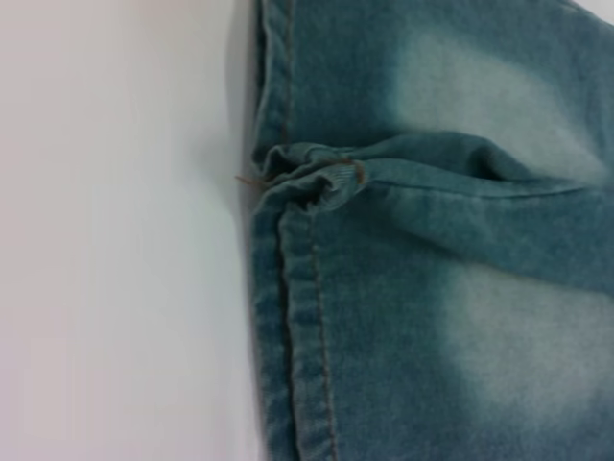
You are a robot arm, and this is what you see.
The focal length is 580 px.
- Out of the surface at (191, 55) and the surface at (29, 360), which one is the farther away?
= surface at (191, 55)
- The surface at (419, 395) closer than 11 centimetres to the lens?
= No
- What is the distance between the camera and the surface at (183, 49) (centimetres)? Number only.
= 22.3
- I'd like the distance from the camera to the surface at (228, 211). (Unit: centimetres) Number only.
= 22.1
